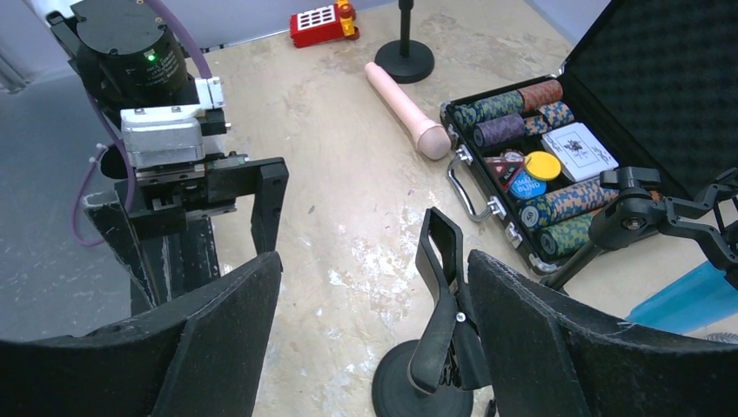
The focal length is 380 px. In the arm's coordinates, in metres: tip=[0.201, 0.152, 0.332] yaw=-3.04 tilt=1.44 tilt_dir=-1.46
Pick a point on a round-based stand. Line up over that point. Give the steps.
Round-based stand: at (398, 400)
Spot straight below the gripper: (385, 408)
Error right in the image ≈ 0.013 m
Error up in the image ≈ 0.007 m
Image right, in the arm's axes = (cos(yaw), sin(yaw)) = (cos(-3.04), sin(-3.04)) = (-0.995, -0.101)
Image up, in the arm's axes = (-sin(yaw), cos(yaw)) = (0.101, -0.995)
Move = error right × image right + error up × image up = 0.013 × (-0.995, -0.101) + 0.007 × (0.101, -0.995) = (-0.012, -0.008) m
Target = tip + move = (0.201, 0.152) + (-0.012, -0.008) = (0.189, 0.144) m
Distance to move = √((-0.012)² + (-0.008)²) = 0.014 m
Lined up before the move (within 0.02 m)? 0.014 < 0.02, so yes
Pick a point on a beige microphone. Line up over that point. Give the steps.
Beige microphone: at (432, 139)
Spot straight below the gripper: (385, 408)
Error right in the image ≈ 0.072 m
Error up in the image ≈ 0.341 m
Image right, in the arm's axes = (cos(yaw), sin(yaw)) = (cos(-3.04), sin(-3.04)) = (-0.995, -0.101)
Image up, in the arm's axes = (-sin(yaw), cos(yaw)) = (0.101, -0.995)
Move = error right × image right + error up × image up = 0.072 × (-0.995, -0.101) + 0.341 × (0.101, -0.995) = (-0.037, -0.347) m
Target = tip + move = (0.201, 0.152) + (-0.037, -0.347) = (0.164, -0.195) m
Distance to move = √((-0.037)² + (-0.347)²) = 0.349 m
Lined up before the move (within 0.02 m)? 0.349 ≥ 0.02, so no
